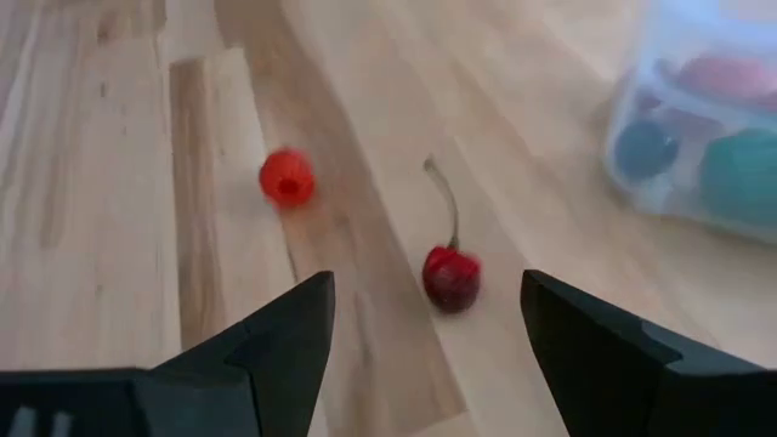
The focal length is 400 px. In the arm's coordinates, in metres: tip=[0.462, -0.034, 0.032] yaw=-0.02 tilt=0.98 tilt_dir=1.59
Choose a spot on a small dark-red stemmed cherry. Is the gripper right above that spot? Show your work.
Small dark-red stemmed cherry: pixel (452, 278)
Spot straight below the gripper: (432, 332)
Offset right in the image ≈ 0.007 m
Offset up in the image ≈ 0.014 m
Image right, in the arm's axes = (cos(yaw), sin(yaw)) = (cos(-0.02), sin(-0.02)) = (1.000, -0.020)
Image up, in the arm's axes = (-sin(yaw), cos(yaw)) = (0.020, 1.000)
Move = offset right * image right + offset up * image up = 0.007 * (1.000, -0.020) + 0.014 * (0.020, 1.000) = (0.007, 0.014) m
New position = tip + move = (0.462, -0.034) + (0.007, 0.014) = (0.469, -0.020) m
Distance to move = sqrt(0.007^2 + 0.014^2) = 0.016 m
Lined up (within 0.02 m)? 0.016 < 0.02, so yes
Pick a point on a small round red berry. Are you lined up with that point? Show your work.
Small round red berry: pixel (288, 179)
Spot straight below the gripper: (432, 332)
Offset right in the image ≈ -0.055 m
Offset up in the image ≈ 0.057 m
Image right, in the arm's axes = (cos(yaw), sin(yaw)) = (cos(-0.02), sin(-0.02)) = (1.000, -0.020)
Image up, in the arm's axes = (-sin(yaw), cos(yaw)) = (0.020, 1.000)
Move = offset right * image right + offset up * image up = -0.055 * (1.000, -0.020) + 0.057 * (0.020, 1.000) = (-0.054, 0.058) m
New position = tip + move = (0.462, -0.034) + (-0.054, 0.058) = (0.408, 0.024) m
Distance to move = sqrt((-0.054)^2 + 0.058^2) = 0.079 m
Lined up (within 0.02 m)? 0.079 >= 0.02, so no
